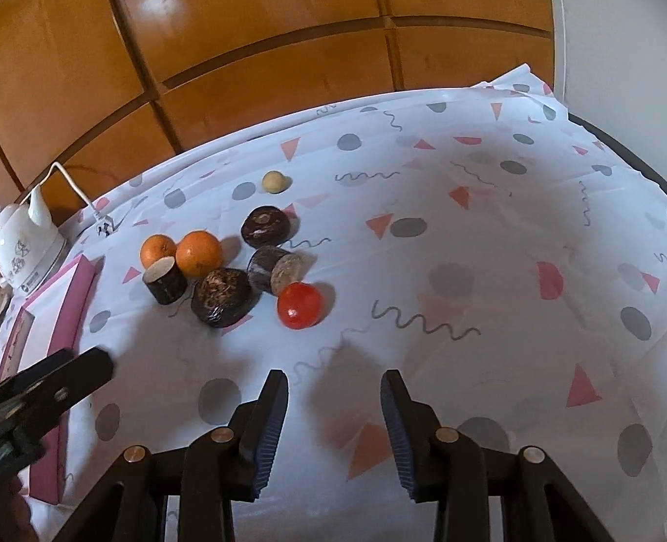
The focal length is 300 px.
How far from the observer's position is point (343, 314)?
0.623ft

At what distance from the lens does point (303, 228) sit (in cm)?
26.6

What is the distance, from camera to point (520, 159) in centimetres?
28.8

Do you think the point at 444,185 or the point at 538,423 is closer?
the point at 538,423

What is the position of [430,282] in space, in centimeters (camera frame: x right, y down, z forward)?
(6.5, 0.7, 19.3)

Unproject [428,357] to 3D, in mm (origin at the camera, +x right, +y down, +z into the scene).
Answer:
(53, 47, 156)

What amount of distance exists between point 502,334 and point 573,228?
0.14 meters

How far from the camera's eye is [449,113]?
35.1cm

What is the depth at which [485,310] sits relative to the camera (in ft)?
0.55

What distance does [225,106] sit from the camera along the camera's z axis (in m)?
0.41

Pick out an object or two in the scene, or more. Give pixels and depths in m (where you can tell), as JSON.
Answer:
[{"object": "white kettle", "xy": [17, 249]}, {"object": "tomato", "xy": [299, 306], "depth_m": 0.179}]

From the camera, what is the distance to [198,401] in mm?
162

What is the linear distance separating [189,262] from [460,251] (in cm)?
21.1

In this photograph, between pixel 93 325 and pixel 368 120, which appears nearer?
pixel 93 325

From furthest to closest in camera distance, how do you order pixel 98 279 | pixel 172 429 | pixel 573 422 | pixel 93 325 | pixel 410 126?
pixel 410 126
pixel 98 279
pixel 93 325
pixel 172 429
pixel 573 422

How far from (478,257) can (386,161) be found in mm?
174

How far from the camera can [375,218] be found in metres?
0.25

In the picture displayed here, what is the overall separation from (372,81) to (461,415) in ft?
1.61
